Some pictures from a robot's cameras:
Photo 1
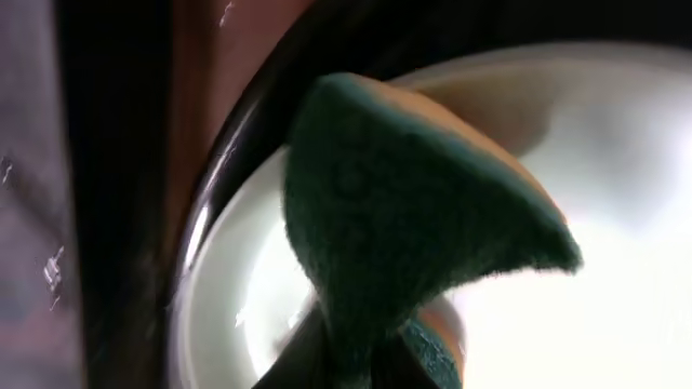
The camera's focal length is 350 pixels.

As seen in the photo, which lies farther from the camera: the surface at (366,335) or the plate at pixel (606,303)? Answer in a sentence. The plate at pixel (606,303) is further away.
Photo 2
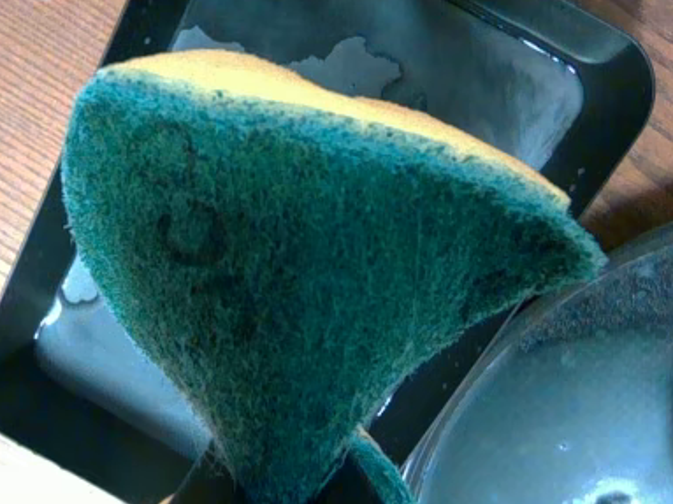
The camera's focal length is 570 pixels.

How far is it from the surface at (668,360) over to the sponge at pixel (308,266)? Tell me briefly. Approximately 10.2 inches.
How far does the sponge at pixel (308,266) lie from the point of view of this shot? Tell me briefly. 2.6 inches or so.
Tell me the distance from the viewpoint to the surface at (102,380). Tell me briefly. 11.2 inches from the camera.
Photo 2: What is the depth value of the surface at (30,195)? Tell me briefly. 10.4 inches or so.
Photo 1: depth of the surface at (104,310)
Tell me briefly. Estimated at 5.1 inches.
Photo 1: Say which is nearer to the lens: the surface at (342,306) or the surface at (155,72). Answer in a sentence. The surface at (342,306) is the nearer one.
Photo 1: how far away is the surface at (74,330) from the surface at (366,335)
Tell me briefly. Roughly 5.1 inches in a straight line.
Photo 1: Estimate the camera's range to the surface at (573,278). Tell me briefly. Around 4.3 inches.
